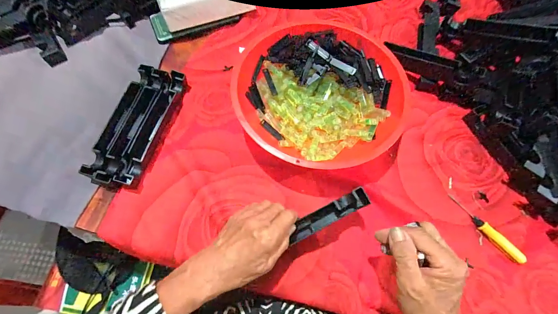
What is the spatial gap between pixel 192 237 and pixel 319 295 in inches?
7.35

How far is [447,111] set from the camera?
0.462 m

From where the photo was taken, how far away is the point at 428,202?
405 mm

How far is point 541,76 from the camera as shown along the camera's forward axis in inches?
16.04

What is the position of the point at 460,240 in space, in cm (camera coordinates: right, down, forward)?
(25.9, 11.9, 38.9)

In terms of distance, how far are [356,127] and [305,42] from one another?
155mm

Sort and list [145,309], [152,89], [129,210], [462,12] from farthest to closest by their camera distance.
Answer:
[462,12], [152,89], [129,210], [145,309]

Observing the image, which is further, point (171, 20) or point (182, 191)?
point (171, 20)

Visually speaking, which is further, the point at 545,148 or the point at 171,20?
the point at 171,20

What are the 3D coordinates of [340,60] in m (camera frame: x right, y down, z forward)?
(0.094, -0.149, 0.421)

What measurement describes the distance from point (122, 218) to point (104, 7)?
40.1 cm

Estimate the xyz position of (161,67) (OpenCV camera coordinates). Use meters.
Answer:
(-0.207, -0.158, 0.479)

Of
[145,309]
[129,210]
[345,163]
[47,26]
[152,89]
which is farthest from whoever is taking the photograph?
[47,26]

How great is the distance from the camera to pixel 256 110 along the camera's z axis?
0.420m

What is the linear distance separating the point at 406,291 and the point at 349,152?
0.622 feet

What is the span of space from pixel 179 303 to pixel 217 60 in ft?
1.273

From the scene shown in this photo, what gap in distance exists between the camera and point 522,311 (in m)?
0.369

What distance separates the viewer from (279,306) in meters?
0.388

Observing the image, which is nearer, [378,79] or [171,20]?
[378,79]

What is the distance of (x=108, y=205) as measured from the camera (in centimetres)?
39.4

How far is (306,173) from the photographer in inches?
16.52

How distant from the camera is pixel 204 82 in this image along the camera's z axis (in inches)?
18.75

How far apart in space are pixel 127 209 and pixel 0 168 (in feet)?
0.684
